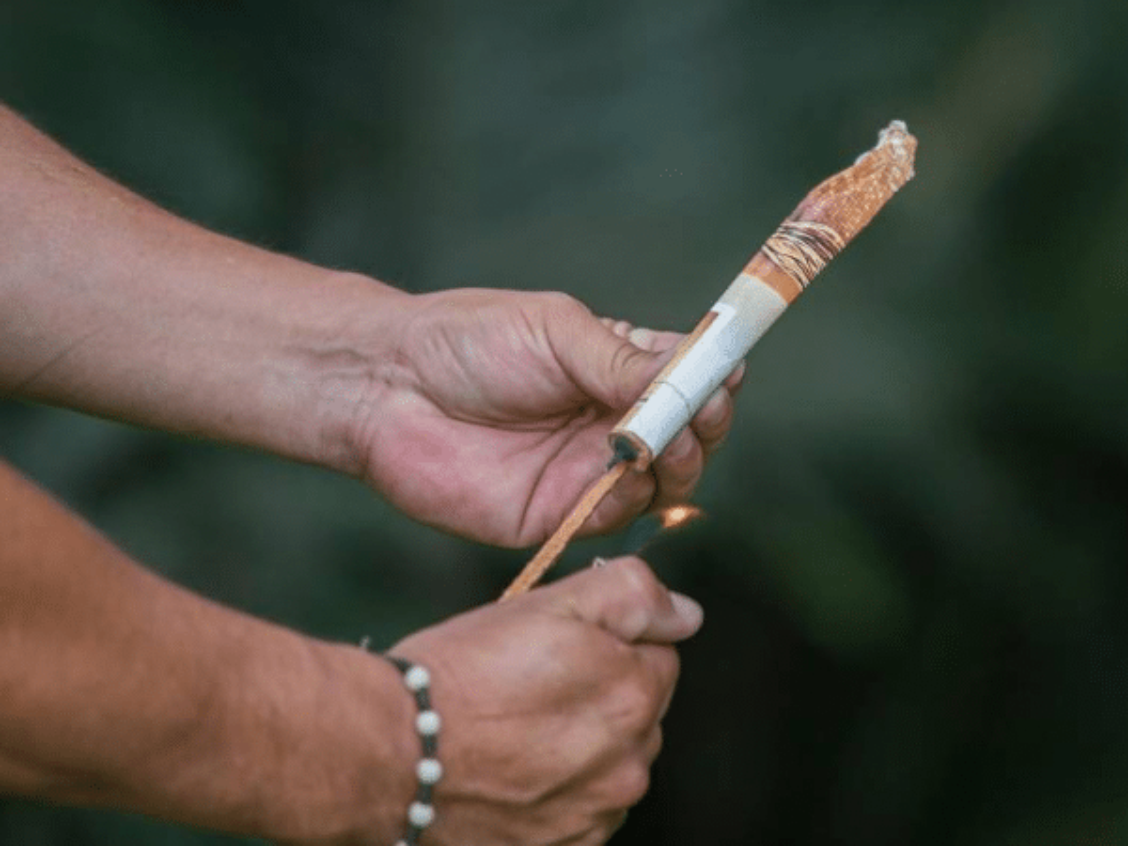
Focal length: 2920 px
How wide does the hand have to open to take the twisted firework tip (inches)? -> 0.8 inches
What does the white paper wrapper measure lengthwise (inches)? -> 2.5 inches
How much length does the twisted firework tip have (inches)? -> 2.4 inches
